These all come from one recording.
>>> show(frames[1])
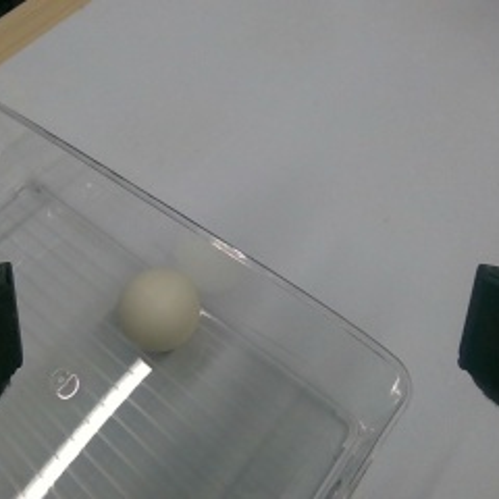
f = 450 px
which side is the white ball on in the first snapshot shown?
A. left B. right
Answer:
A
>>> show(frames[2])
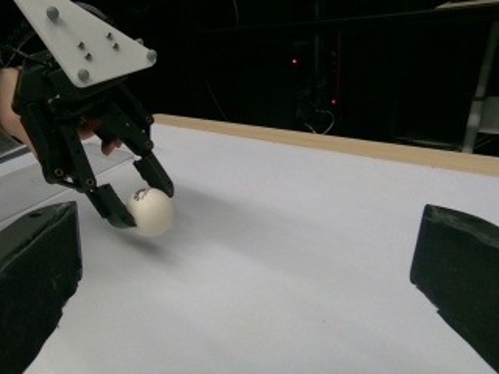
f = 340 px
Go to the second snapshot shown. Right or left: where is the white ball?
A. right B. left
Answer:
B
